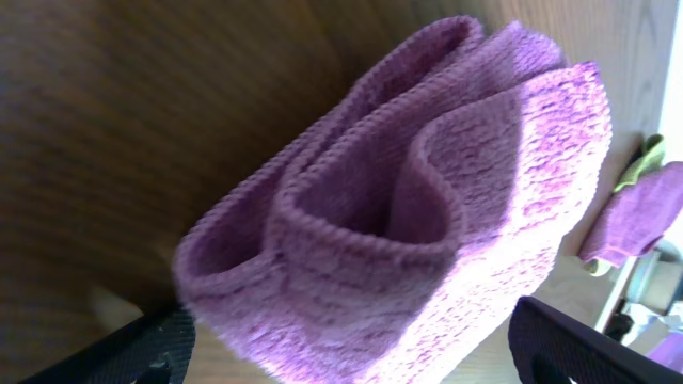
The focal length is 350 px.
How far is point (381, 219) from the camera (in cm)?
9.6
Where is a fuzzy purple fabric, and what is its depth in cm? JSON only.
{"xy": [364, 259], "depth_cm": 7.0}
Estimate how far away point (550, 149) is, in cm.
10.5
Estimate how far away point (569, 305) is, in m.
0.534
